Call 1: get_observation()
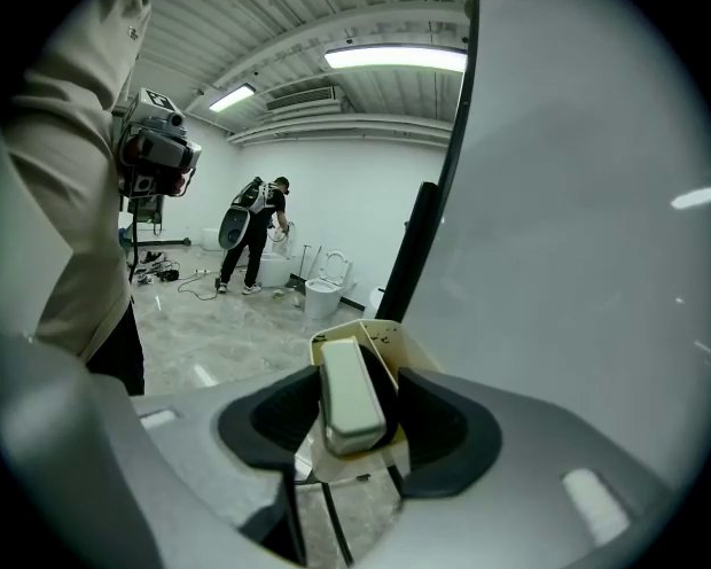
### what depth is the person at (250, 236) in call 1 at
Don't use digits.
One hundred seventy-nine centimetres.

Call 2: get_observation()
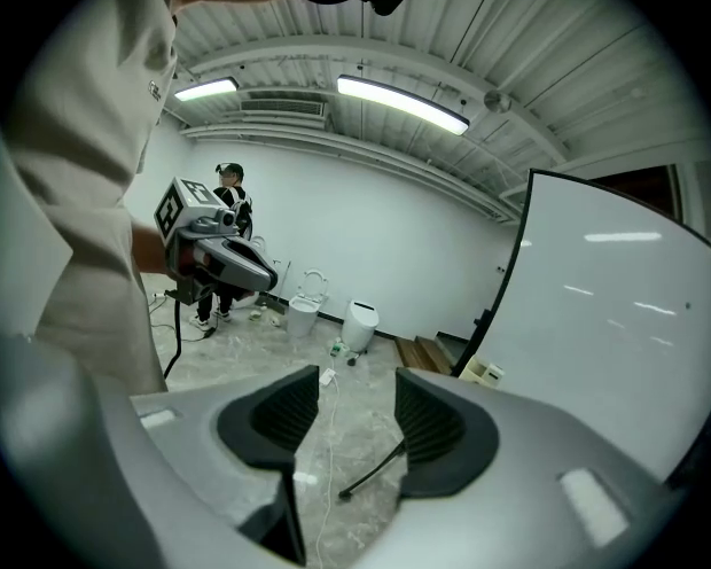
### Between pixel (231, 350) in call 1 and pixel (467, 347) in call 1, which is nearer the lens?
Pixel (467, 347) in call 1.

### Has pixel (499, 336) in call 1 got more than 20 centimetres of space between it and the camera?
No.

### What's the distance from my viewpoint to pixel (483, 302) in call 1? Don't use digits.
Ten centimetres.

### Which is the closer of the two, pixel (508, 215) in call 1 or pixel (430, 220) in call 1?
Pixel (508, 215) in call 1.

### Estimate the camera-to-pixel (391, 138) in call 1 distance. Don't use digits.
One hundred eighty-nine centimetres.

